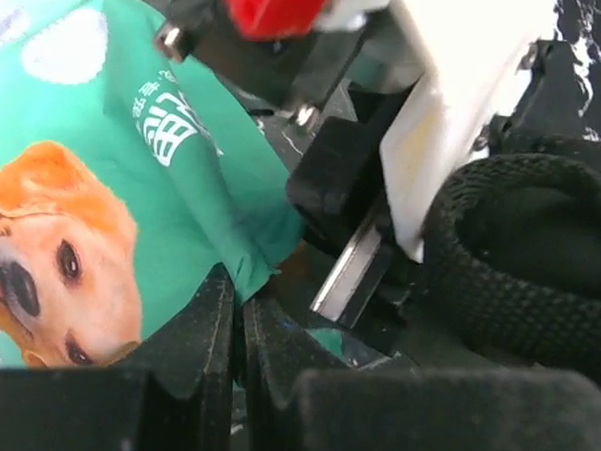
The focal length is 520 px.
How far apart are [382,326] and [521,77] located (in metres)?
0.059

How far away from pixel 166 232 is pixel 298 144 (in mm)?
314

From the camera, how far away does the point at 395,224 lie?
3.82 inches

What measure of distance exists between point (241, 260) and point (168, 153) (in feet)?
0.146

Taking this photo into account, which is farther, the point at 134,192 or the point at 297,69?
the point at 134,192

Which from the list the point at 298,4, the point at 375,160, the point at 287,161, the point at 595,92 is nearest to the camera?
the point at 298,4

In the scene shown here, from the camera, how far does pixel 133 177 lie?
0.537 ft

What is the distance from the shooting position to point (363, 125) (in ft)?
0.353

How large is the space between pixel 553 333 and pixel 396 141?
4.3 cm

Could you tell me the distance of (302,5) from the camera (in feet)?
0.204

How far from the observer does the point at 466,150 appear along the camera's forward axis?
0.101 metres

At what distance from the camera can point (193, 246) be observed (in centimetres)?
15.5

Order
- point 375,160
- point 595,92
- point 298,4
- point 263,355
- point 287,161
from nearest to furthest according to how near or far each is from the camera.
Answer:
point 298,4
point 263,355
point 375,160
point 287,161
point 595,92

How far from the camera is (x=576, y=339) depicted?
3.73 inches

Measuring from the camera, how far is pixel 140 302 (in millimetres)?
159

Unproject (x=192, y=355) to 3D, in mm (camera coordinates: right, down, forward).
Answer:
(-17, 21, 81)

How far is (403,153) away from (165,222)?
89 millimetres

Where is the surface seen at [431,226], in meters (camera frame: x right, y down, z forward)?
(0.024, 0.000, 0.099)

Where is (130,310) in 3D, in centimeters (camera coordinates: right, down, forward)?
(-5.4, 2.7, 16.0)

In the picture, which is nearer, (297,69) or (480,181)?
(297,69)

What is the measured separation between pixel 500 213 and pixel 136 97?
0.380ft

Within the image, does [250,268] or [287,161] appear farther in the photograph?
[287,161]

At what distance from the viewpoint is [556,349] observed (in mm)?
97
